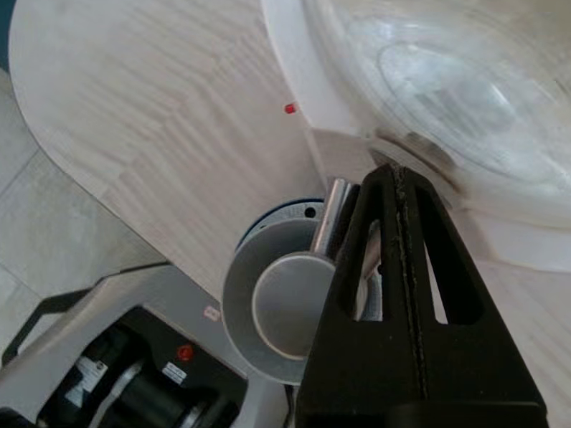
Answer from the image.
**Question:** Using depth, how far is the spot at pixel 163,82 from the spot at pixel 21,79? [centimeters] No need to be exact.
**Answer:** Roughly 12cm in a straight line.

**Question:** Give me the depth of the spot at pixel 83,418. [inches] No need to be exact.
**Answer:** 38in from the camera.

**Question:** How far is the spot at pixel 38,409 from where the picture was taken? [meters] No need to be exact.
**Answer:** Around 0.96m.

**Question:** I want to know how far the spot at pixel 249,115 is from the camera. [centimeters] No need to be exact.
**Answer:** Its depth is about 39cm.

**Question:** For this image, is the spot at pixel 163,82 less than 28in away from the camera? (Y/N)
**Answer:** Y.

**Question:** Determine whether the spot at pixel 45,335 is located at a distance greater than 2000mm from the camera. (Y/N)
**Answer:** N.

